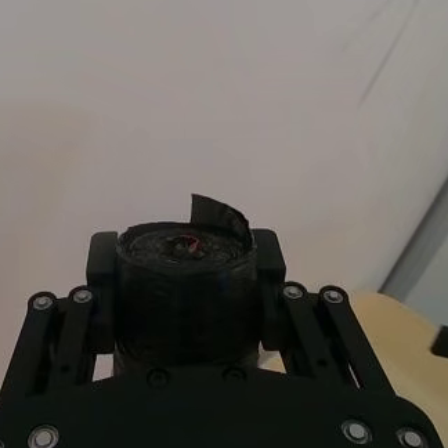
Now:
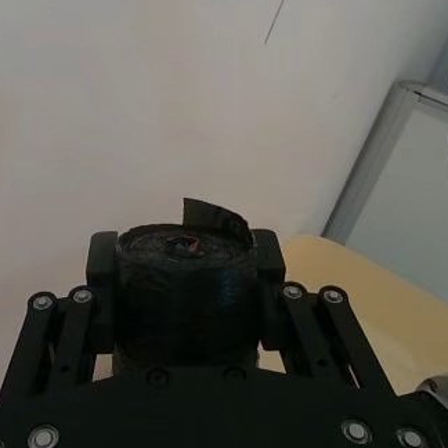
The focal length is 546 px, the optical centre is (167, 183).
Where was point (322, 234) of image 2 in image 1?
[380, 290]
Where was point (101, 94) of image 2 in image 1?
[220, 144]
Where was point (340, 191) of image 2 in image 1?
[402, 251]
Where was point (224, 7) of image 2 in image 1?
[332, 71]
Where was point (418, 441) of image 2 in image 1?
on the gripper
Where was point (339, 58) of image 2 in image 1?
[421, 122]
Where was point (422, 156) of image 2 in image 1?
out of view
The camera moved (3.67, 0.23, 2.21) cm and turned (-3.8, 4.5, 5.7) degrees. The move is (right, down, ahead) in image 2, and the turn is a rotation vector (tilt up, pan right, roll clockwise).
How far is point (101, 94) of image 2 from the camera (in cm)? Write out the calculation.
In image 1: (220, 144)
Lens distortion: small
With the camera's turn undone = (220, 144) rotated by (3.8, -4.5, -5.7) degrees = (171, 105)
Shift in x = 171 - 101 = 70 px
Pixels from centre = 171 - 167 = 4 px
Depth = (focal length * move right - pixels from centre * move ahead) / shift = (546 * 3.67 - 4 * 2.21) / 70 = (2003.82 - 8.84) / 70 = 1994.98 / 70 = 28.5 cm
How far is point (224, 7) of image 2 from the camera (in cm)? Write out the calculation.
In image 1: (332, 71)
Lens distortion: small
With the camera's turn undone = (332, 71) rotated by (3.8, -4.5, -5.7) degrees = (275, 22)
Shift in x = 275 - 224 = 51 px
Pixels from centre = 275 - 167 = 108 px
Depth = (focal length * move right - pixels from centre * move ahead) / shift = (546 * 3.67 - 108 * 2.21) / 51 = (2003.82 - 238.68) / 51 = 1765.14 / 51 = 34.6 cm
